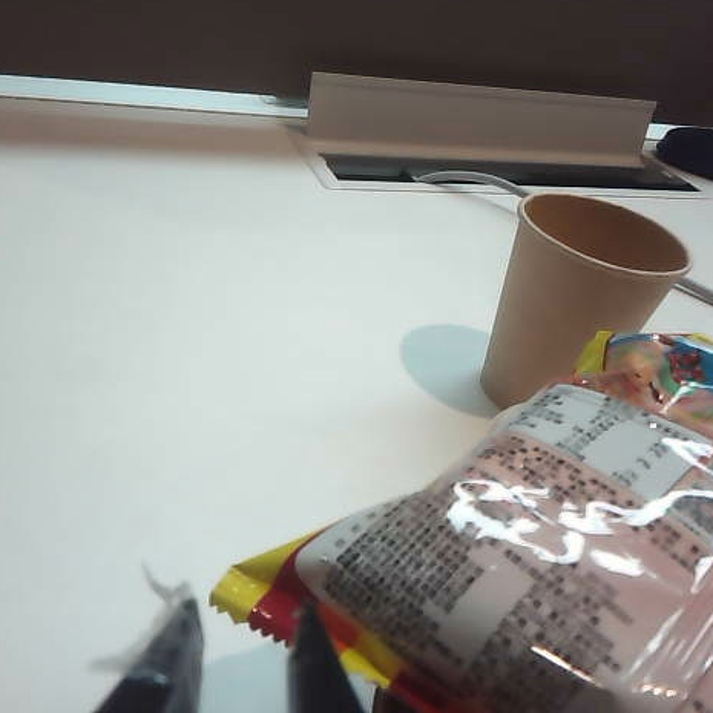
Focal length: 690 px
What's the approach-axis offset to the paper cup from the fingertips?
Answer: The paper cup is 196 millimetres ahead.
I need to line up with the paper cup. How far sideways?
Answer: Approximately 119 millimetres right.
